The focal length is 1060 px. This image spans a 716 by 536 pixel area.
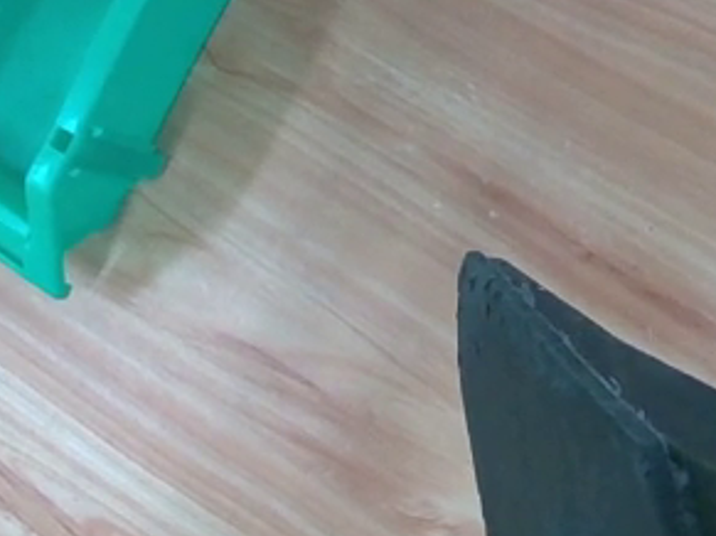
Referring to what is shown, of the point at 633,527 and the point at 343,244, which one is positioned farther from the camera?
the point at 343,244

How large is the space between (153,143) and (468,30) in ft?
0.398

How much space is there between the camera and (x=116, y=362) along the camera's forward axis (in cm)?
39.7

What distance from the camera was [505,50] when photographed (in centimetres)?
36.9

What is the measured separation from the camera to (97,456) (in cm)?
39.8

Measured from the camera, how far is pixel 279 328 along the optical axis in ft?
1.260

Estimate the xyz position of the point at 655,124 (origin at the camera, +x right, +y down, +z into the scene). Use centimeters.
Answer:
(9.6, -4.8, 35.8)

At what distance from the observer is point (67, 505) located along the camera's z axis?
400 mm

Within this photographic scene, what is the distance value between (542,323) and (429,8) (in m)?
0.277

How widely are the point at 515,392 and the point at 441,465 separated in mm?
257

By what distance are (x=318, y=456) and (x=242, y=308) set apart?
5.8cm

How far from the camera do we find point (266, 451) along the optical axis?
0.384 meters

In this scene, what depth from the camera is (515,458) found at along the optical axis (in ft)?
0.394

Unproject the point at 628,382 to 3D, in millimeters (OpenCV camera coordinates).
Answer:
(24, 10, 101)

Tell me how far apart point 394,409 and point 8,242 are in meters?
0.148

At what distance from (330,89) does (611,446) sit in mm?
303

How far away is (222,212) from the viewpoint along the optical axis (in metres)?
0.390

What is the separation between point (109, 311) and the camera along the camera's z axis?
398 mm

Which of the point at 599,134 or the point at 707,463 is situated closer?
the point at 707,463

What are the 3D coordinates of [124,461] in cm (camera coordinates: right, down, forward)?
(-8.8, 7.2, 39.6)
